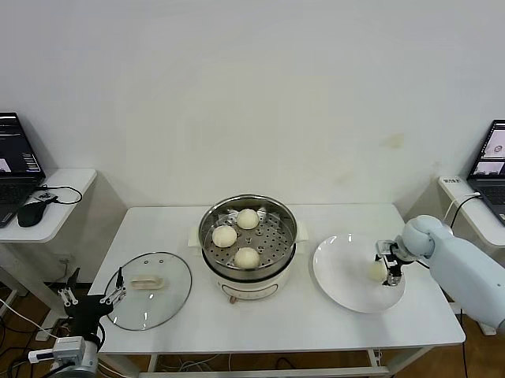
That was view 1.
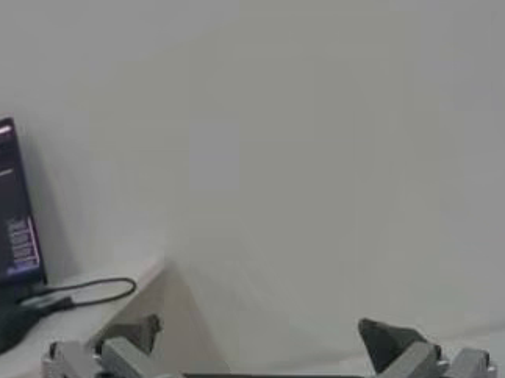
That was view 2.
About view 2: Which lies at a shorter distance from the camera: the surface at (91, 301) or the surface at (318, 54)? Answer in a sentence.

The surface at (91, 301) is nearer the lens.

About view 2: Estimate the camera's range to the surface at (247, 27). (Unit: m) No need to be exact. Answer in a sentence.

The surface at (247, 27) sits about 0.71 m away.

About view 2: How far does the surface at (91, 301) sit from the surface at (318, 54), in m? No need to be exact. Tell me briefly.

Around 0.43 m, point to point.

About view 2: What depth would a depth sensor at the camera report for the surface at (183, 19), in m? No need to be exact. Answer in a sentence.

It's roughly 0.73 m from the lens.

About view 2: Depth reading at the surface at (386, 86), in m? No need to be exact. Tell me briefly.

Around 0.69 m.

